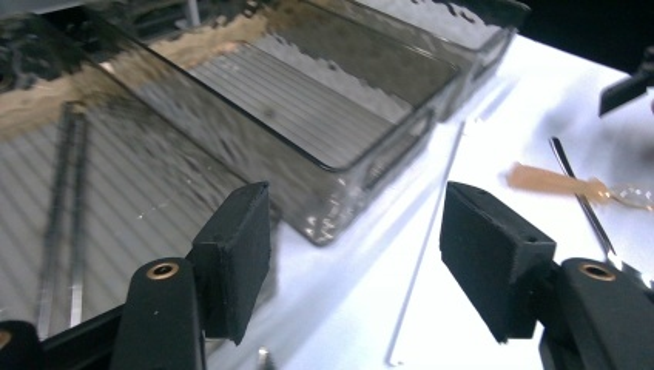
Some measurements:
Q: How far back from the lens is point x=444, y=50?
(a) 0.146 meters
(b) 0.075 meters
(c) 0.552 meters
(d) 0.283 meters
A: (d) 0.283 meters
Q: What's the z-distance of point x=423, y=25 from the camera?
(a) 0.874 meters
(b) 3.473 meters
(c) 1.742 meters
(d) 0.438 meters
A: (d) 0.438 meters
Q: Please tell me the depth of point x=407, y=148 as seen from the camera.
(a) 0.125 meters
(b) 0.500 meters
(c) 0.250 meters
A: (c) 0.250 meters
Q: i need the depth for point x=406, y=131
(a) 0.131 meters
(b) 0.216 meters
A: (b) 0.216 meters
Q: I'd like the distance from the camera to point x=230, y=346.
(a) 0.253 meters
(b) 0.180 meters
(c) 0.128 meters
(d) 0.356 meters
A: (b) 0.180 meters
